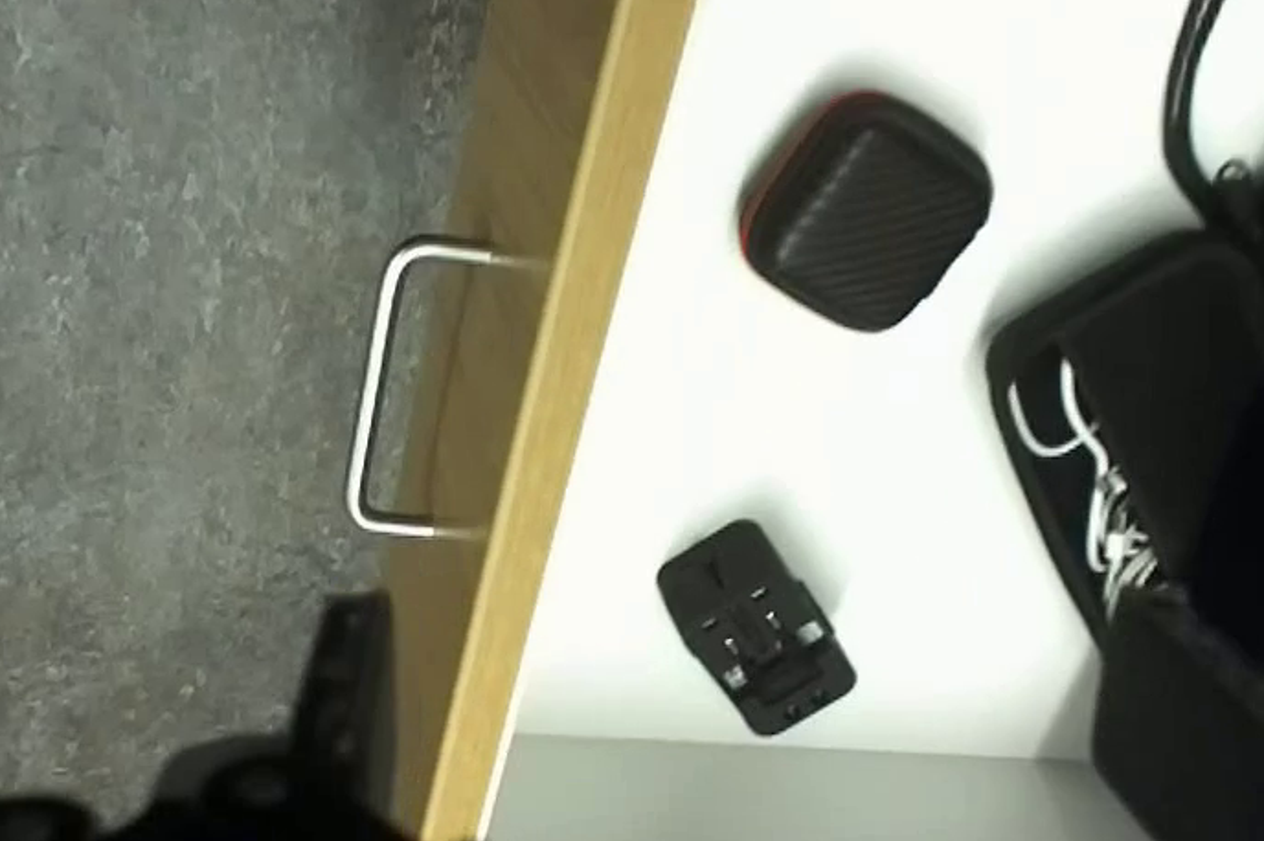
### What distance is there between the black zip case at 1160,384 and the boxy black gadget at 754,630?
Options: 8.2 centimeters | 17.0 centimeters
17.0 centimeters

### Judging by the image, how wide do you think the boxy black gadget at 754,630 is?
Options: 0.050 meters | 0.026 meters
0.050 meters

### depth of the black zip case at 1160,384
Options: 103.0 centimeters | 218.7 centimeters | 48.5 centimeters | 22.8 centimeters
48.5 centimeters

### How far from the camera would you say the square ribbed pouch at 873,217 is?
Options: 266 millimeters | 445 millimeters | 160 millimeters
445 millimeters

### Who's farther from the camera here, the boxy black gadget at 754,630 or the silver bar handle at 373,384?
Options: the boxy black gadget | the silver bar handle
the boxy black gadget

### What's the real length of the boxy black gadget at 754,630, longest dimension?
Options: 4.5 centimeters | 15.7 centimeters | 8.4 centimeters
8.4 centimeters

